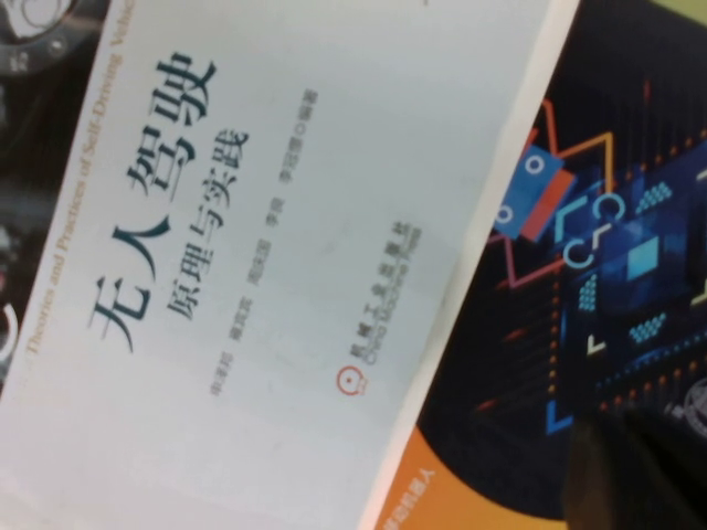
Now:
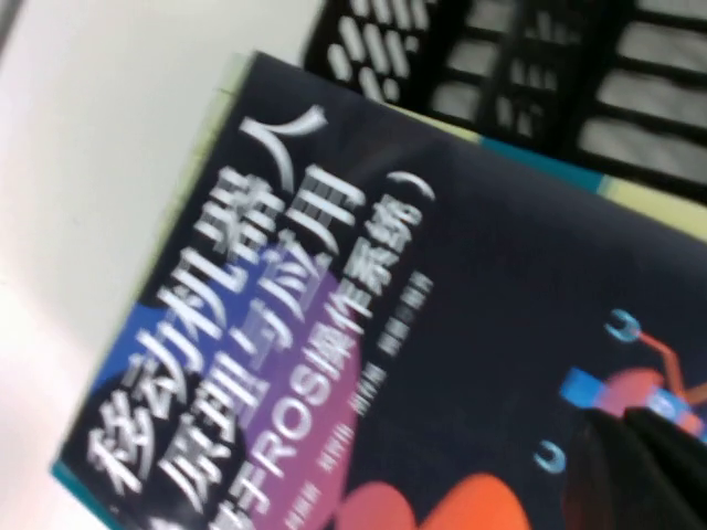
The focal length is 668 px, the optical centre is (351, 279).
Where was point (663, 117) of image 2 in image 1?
out of view
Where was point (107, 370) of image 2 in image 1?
out of view
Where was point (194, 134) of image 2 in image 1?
out of view
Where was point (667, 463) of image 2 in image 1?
on the gripper
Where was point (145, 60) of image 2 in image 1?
out of view
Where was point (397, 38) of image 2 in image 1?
out of view
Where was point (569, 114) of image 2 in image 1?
out of view
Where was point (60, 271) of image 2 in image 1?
out of view
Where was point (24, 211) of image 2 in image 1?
out of view
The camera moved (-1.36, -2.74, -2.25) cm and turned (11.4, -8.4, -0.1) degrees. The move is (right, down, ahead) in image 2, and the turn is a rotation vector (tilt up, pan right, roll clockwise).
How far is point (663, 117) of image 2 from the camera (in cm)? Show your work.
Match in image 1: out of view, so can't triangulate
Depth ≈ 29.1 cm
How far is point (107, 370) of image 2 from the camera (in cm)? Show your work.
Match in image 1: out of view, so can't triangulate
Depth ≈ 26.6 cm
